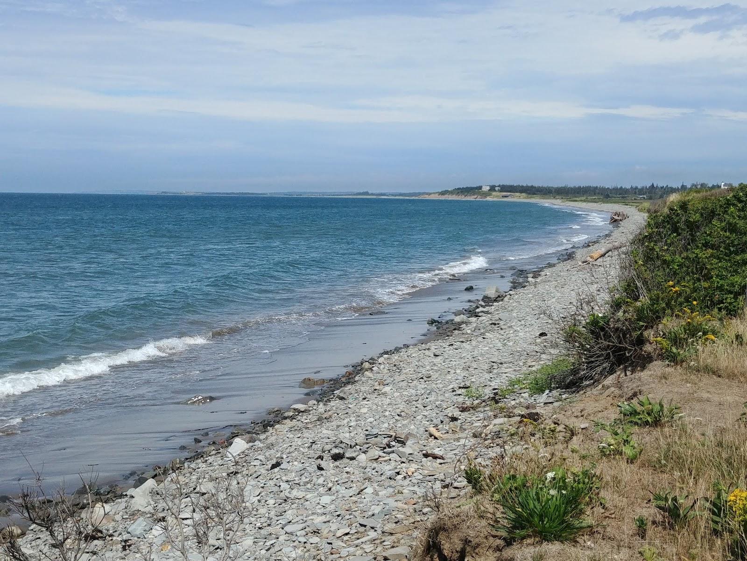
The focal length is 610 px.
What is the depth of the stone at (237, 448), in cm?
939.8
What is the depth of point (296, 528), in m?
6.14
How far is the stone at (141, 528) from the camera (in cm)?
705.1
